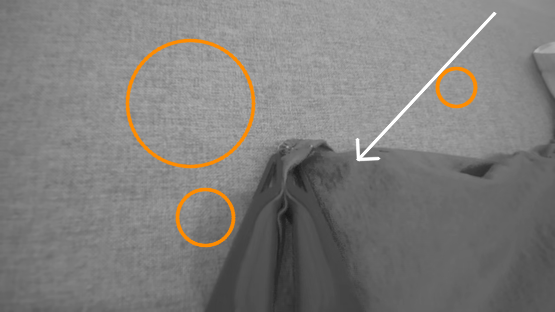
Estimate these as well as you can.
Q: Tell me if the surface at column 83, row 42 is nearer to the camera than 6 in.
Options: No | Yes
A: Yes
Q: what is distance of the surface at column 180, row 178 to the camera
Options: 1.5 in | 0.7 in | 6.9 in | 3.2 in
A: 3.2 in
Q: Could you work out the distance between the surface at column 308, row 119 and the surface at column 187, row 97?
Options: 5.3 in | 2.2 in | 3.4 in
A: 2.2 in
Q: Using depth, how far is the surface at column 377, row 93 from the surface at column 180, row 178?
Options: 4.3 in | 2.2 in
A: 4.3 in
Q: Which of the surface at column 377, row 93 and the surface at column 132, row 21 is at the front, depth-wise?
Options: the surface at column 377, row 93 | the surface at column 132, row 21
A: the surface at column 132, row 21
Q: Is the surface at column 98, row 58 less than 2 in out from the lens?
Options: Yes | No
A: No
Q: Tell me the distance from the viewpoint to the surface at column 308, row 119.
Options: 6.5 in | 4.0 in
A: 4.0 in
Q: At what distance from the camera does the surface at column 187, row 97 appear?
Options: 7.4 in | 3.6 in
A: 3.6 in
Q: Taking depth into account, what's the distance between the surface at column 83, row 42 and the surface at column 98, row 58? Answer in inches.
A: 0.4 in
